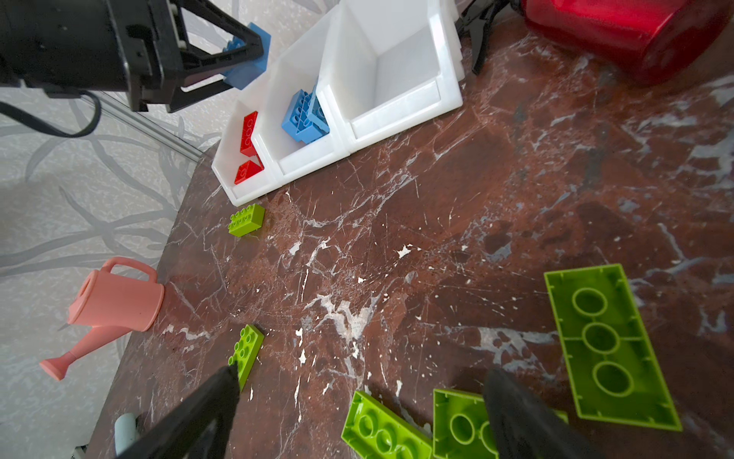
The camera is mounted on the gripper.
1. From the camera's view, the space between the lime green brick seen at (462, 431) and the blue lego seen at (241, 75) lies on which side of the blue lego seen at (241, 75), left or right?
right
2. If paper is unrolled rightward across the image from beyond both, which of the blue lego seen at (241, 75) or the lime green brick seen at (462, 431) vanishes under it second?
the lime green brick
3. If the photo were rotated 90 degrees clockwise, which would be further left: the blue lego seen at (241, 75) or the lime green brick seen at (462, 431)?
the lime green brick
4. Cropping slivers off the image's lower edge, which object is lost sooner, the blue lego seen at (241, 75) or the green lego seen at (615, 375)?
the green lego
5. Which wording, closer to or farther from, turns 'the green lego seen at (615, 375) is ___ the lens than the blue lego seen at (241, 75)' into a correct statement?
closer to
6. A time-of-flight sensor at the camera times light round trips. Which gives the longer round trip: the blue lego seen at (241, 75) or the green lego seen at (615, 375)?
the blue lego
